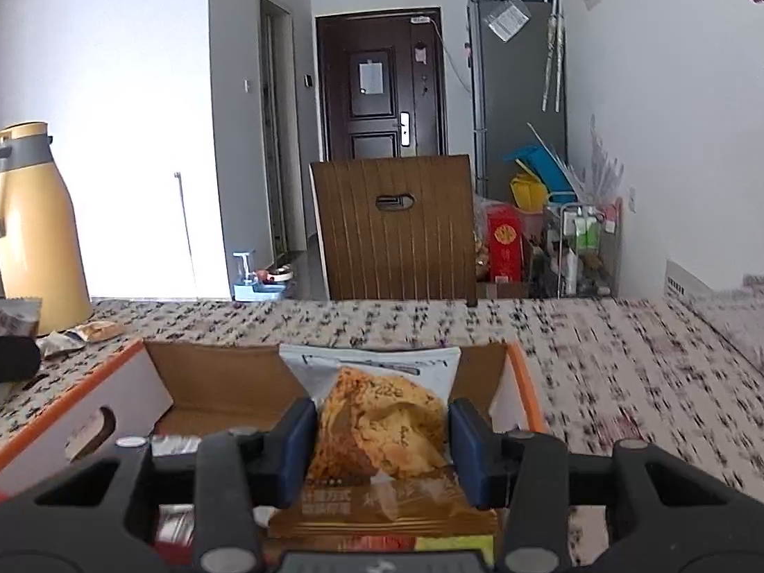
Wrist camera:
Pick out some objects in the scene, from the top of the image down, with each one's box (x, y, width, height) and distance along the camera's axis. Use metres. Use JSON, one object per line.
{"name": "dark brown door", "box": [317, 9, 128, 151], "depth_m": 4.481}
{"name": "brown wooden chair", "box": [312, 155, 165, 148], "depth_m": 1.228}
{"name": "red gift box", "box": [488, 205, 36, 77], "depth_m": 1.929}

